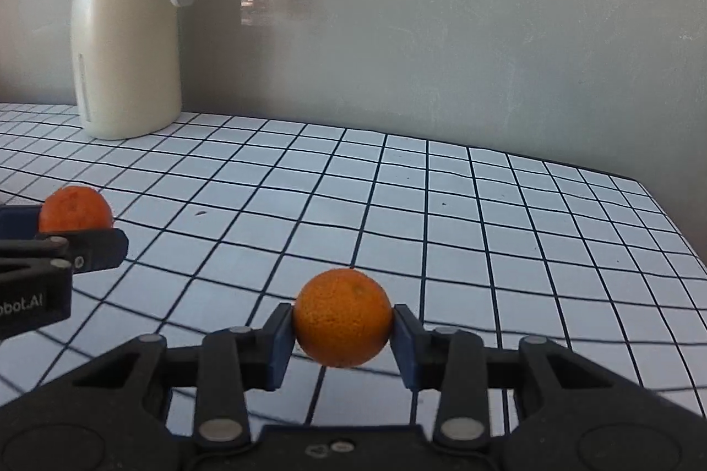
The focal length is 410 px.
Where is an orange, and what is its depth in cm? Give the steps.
Position in the image: (342, 317)
Endpoints: (342, 268), (342, 367)
Size in pixels = 367 - 268 = 99 px
Real size ~ 3.4 cm
Distance = focal length * real size / size in pixels = 410 * 3.4 / 99 = 14.1 cm
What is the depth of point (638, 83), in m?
0.401
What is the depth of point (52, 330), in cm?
19.4
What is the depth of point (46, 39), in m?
0.520
